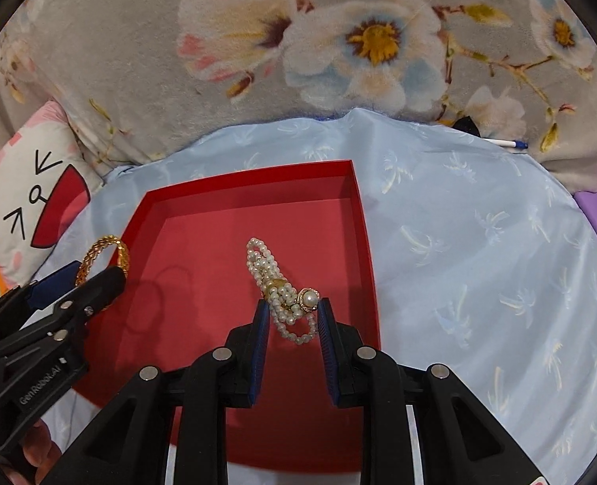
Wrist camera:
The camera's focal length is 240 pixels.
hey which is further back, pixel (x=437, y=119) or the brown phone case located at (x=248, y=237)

no brown phone case visible

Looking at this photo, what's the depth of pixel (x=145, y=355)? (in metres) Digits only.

0.179

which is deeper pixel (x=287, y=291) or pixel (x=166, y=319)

pixel (x=166, y=319)

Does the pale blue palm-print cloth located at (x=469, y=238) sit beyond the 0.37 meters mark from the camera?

no

